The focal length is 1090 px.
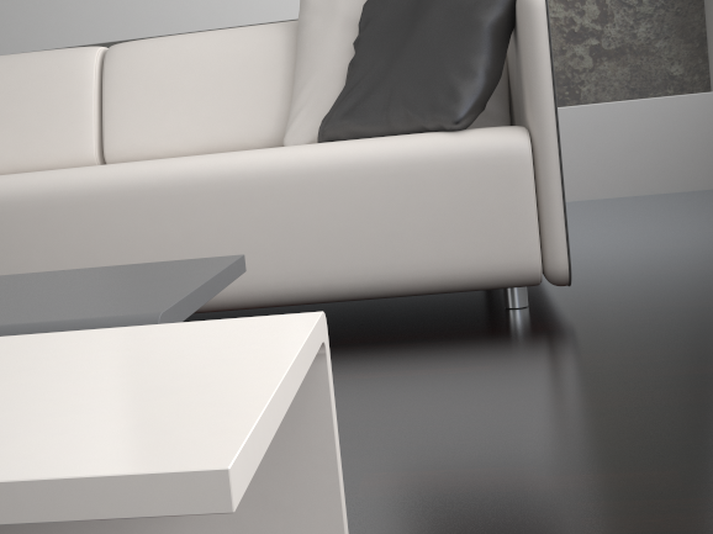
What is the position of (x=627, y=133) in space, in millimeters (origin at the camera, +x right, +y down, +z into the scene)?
(1090, -541, 4438)

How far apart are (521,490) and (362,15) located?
5.32ft

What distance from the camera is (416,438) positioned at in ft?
4.78

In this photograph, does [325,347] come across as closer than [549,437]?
Yes

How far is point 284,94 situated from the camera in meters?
2.75

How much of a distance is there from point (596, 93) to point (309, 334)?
432 cm

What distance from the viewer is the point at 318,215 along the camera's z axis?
2.20 meters

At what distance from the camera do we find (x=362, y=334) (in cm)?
217

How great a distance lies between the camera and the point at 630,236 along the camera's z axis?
128 inches

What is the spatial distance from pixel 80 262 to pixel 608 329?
1067 millimetres

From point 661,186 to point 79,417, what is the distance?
4.24 metres

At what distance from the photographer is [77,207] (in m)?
2.23

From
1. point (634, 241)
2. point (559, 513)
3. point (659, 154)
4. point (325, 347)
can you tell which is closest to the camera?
point (325, 347)

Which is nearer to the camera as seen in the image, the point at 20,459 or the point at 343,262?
the point at 20,459

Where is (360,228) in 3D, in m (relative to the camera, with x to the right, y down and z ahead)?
(0.01, -0.08, 2.19)

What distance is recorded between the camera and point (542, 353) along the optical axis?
1.87 meters

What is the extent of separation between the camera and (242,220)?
221 cm

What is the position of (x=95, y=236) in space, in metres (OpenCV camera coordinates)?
(-0.54, -0.06, 2.24)

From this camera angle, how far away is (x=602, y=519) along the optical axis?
3.71 ft

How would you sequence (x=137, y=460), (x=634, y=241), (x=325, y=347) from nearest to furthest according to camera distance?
1. (x=137, y=460)
2. (x=325, y=347)
3. (x=634, y=241)

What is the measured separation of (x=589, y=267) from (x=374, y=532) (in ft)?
5.66

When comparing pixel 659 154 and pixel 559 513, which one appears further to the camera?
pixel 659 154

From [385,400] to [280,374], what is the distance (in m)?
1.18
